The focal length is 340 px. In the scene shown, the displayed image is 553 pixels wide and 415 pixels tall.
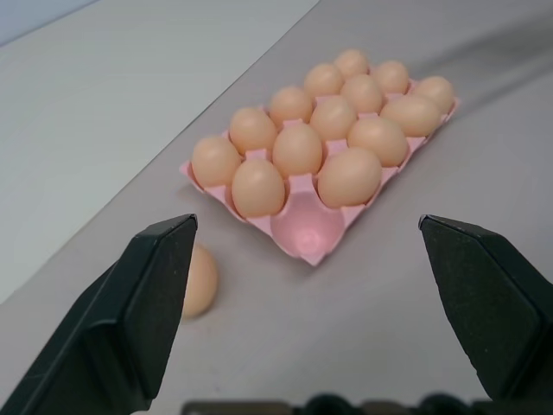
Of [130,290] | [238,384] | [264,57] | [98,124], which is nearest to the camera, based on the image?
[130,290]

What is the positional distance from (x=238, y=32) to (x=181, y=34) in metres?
0.081

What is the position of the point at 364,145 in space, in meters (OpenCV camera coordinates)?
(0.064, -0.047, 0.250)

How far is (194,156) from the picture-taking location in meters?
0.257

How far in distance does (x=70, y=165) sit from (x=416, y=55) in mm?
403

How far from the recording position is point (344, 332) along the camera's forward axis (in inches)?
8.05

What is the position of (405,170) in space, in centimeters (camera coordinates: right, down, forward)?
(11.0, -3.3, 29.2)

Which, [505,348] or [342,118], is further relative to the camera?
[342,118]

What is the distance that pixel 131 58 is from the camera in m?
0.445

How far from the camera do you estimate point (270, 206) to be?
0.764ft

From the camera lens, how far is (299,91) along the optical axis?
0.295 metres

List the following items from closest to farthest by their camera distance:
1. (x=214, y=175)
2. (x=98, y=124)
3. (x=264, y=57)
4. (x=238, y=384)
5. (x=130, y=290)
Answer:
(x=130, y=290)
(x=238, y=384)
(x=214, y=175)
(x=98, y=124)
(x=264, y=57)

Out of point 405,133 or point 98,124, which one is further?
point 98,124

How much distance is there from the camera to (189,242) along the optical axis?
0.314ft

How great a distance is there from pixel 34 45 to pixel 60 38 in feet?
0.114

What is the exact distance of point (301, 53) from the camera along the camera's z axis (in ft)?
1.418

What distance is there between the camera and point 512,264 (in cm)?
7.0

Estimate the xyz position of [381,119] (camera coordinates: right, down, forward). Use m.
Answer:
(0.079, -0.068, 0.258)

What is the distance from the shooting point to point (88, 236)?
10.29 inches

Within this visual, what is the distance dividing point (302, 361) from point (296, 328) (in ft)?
0.064

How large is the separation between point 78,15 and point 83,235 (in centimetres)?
47.8

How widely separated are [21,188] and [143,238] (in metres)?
0.296

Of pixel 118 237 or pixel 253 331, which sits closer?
pixel 253 331
